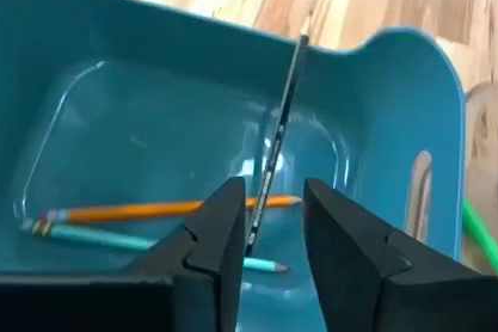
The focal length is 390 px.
(1) If this photo were cut into a left photo and a right photo, which one, left or right, would the teal bin at x=116, y=112 mostly fit into?
Solution: Left
(2) In a right-to-left scan of the image, is the teal bin at x=116, y=112 met before or after the midpoint?
Solution: After
